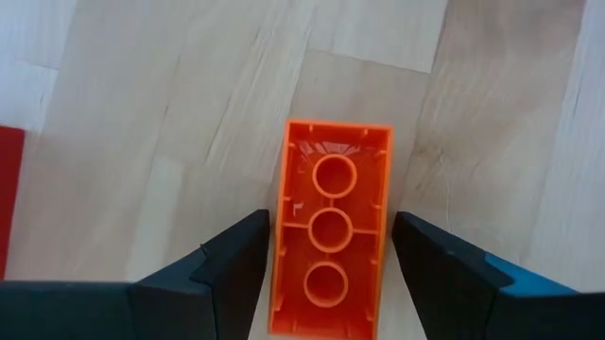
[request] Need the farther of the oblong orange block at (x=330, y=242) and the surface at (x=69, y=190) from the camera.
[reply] The surface at (x=69, y=190).
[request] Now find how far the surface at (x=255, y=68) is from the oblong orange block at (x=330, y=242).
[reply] About 2.7 in.
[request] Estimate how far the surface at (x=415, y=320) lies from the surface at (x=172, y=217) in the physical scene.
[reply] About 3.7 in.
